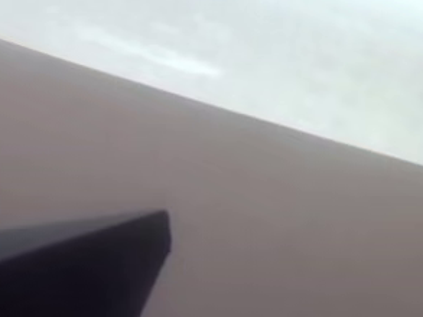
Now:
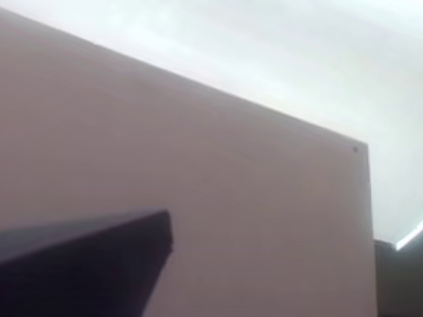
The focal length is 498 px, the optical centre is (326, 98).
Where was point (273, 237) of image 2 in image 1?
[383, 244]
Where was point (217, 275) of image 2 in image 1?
[327, 281]
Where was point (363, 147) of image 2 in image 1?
out of view
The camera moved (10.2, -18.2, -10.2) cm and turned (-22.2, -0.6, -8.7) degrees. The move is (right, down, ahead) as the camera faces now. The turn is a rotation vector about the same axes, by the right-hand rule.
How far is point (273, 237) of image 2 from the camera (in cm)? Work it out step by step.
In image 1: (383, 244)
Lens distortion: too large to triangulate
Depth by eye ≈ 52.3 cm
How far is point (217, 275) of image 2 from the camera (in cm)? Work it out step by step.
In image 1: (327, 281)
Lens distortion: too large to triangulate
Depth by eye ≈ 45.9 cm
